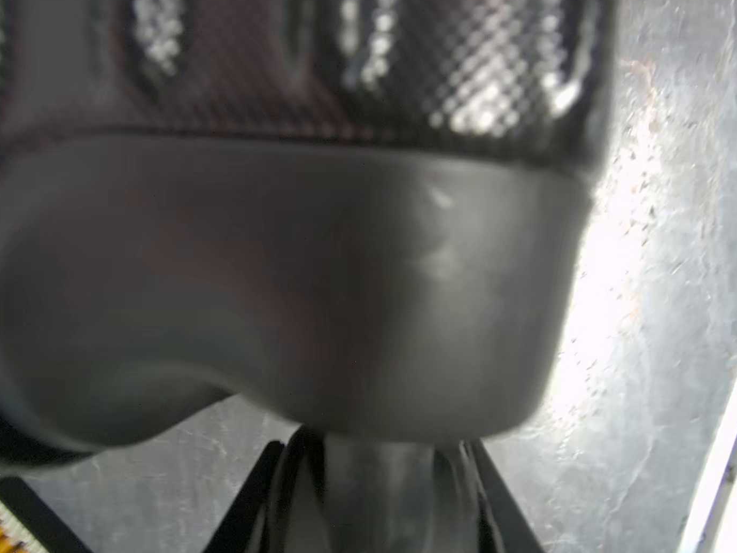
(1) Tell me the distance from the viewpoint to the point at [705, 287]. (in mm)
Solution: ~227 millimetres
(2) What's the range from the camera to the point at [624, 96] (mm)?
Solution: ~228 millimetres
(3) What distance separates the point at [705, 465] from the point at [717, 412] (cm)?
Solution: ~3.3 centimetres
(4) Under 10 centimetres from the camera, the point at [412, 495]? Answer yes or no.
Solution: yes
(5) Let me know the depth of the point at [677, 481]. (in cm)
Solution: ~23.5 centimetres
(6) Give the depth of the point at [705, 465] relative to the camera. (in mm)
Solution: ~233 millimetres
